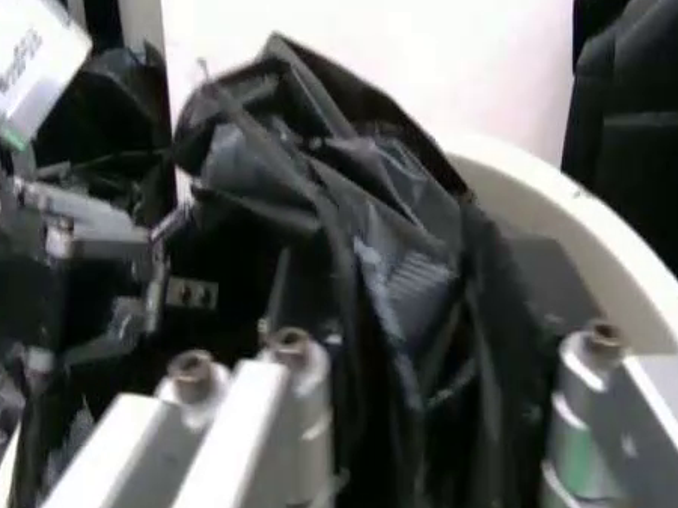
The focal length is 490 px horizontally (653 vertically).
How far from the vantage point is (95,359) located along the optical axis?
0.606 feet

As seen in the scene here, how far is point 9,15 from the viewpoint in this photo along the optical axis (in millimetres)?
177

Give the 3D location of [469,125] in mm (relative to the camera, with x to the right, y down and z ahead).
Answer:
(128, -94, 472)

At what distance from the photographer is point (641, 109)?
12.33 inches

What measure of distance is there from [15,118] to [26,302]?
0.049 m

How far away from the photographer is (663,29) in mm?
297

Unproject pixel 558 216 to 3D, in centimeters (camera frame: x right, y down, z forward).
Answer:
(8.8, -1.1, 19.3)

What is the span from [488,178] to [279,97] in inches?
3.82

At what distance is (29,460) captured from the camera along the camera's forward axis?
0.172 meters

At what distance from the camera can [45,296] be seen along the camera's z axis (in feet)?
0.582

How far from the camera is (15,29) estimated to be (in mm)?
177

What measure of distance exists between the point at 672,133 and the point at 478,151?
0.185m

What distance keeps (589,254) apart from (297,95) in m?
0.120

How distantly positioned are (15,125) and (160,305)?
0.072 metres

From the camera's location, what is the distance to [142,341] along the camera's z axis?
20.0 centimetres

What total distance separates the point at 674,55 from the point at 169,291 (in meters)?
0.318

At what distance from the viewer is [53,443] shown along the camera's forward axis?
17.6cm

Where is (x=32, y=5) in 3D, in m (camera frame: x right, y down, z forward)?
(-0.113, -0.069, 0.180)
